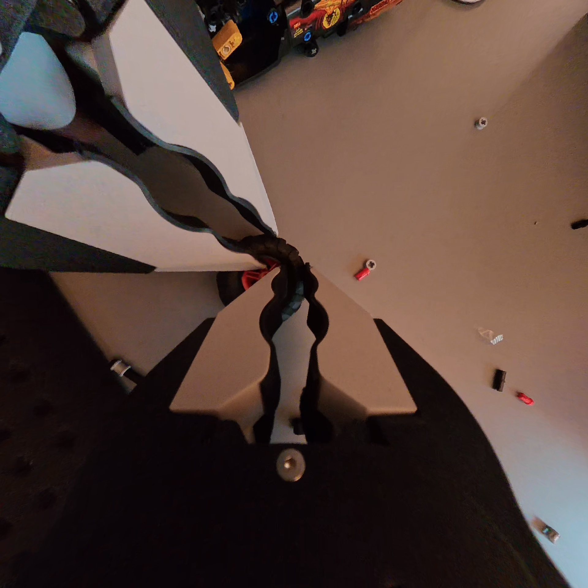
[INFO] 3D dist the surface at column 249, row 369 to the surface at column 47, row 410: 13.8 centimeters
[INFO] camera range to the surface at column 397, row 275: 18.3 centimeters
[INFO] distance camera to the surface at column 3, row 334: 13.0 centimeters
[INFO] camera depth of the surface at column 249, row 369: 7.4 centimeters
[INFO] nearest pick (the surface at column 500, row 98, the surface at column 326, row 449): The surface at column 326, row 449
